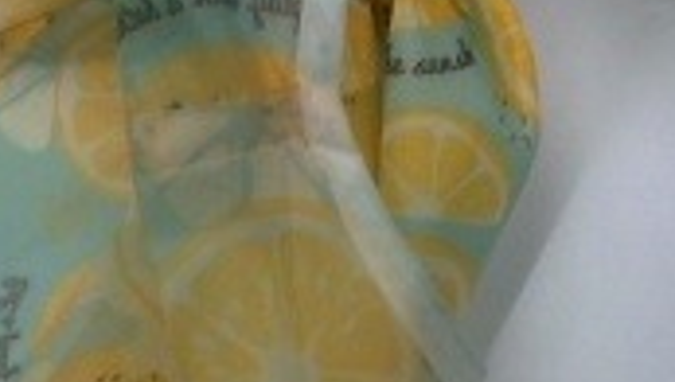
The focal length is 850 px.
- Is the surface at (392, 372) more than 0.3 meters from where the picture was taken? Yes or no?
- no
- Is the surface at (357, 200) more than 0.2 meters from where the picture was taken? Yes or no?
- no
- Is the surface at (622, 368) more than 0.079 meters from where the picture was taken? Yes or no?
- yes
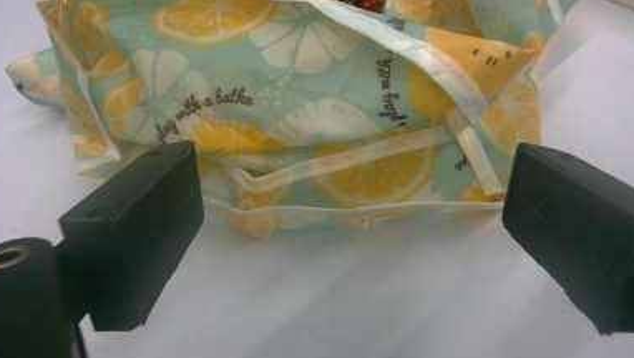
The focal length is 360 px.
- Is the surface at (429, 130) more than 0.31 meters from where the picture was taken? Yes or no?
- no
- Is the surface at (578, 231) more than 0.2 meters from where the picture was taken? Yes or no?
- no
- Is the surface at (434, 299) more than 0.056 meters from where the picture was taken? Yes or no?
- yes
